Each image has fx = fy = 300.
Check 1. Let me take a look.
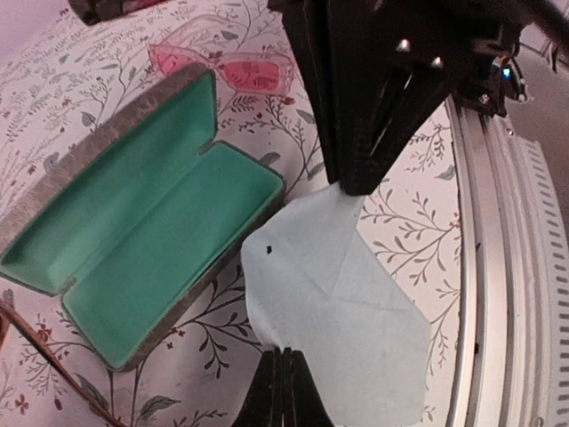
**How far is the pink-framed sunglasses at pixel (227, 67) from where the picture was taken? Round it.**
0.27 meters

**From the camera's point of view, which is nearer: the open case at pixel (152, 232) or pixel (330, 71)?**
pixel (330, 71)

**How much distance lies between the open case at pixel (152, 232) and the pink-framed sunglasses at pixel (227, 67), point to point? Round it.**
0.18 meters

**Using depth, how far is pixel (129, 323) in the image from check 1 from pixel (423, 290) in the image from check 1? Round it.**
0.18 meters

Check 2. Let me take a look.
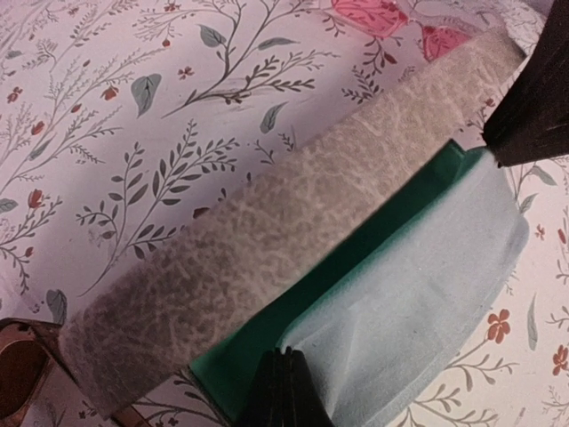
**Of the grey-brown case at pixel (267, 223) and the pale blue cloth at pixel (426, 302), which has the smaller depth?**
the grey-brown case

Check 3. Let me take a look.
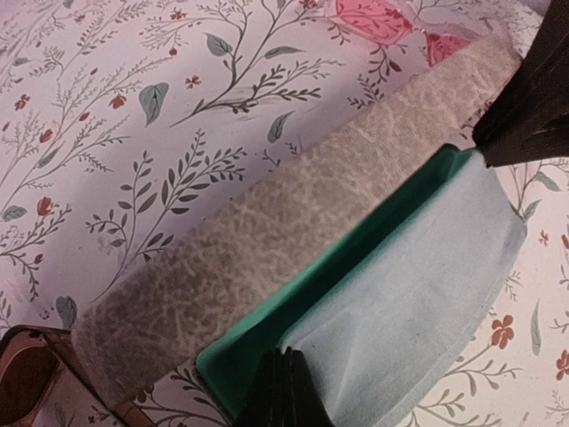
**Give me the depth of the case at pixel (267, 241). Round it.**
0.05 meters

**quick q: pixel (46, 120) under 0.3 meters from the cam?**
yes

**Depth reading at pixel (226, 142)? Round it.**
0.15 meters

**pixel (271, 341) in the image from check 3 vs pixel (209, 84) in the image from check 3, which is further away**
pixel (209, 84) in the image from check 3

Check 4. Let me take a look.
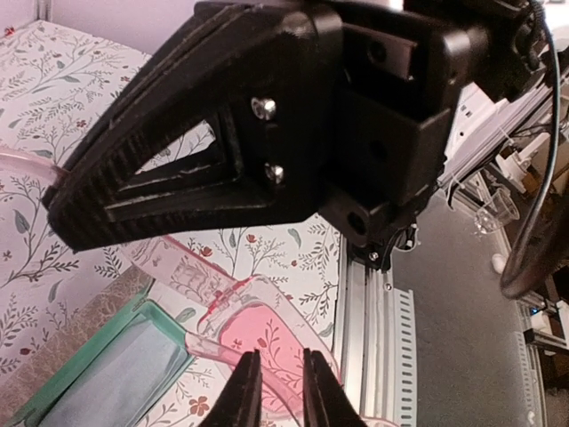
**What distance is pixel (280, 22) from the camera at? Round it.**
0.06 meters

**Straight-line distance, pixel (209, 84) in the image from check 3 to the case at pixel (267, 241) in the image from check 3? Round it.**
0.14 meters

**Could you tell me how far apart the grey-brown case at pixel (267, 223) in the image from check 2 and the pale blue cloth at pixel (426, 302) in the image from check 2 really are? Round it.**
0.10 meters

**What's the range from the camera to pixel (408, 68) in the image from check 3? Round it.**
0.18 meters

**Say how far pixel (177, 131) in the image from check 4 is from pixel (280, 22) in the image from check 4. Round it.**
0.03 meters

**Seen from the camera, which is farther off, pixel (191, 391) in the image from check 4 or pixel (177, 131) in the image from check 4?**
pixel (191, 391) in the image from check 4

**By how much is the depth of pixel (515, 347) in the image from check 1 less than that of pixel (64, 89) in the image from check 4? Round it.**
0.19 meters

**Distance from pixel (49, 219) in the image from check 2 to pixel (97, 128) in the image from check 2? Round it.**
0.06 meters

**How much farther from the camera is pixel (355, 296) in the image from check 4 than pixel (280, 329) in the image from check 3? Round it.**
0.25 meters

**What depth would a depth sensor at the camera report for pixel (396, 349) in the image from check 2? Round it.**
0.10 meters

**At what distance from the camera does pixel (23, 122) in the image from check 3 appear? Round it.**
0.16 meters

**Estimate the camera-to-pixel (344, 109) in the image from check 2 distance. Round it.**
0.16 meters

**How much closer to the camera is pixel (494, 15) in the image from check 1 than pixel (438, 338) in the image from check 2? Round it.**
0.03 meters

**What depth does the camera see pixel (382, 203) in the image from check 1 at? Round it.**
0.21 meters

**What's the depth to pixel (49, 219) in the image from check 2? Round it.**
0.13 meters

